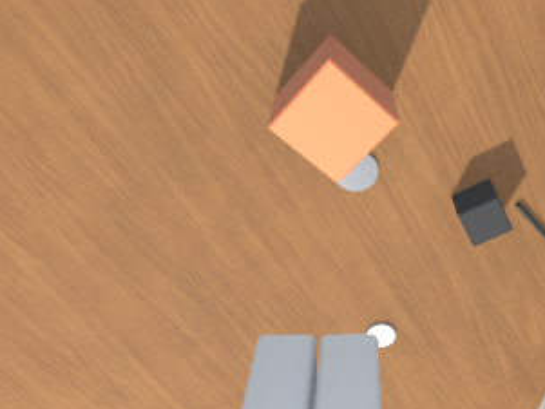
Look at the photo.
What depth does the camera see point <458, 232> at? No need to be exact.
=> about 37 centimeters
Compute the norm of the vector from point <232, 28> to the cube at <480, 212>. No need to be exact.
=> about 16 centimeters
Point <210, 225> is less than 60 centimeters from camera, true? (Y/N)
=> Y
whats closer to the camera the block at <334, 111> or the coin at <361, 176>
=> the block
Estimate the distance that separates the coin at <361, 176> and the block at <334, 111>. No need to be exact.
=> about 7 centimeters
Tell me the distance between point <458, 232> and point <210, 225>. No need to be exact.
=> about 15 centimeters
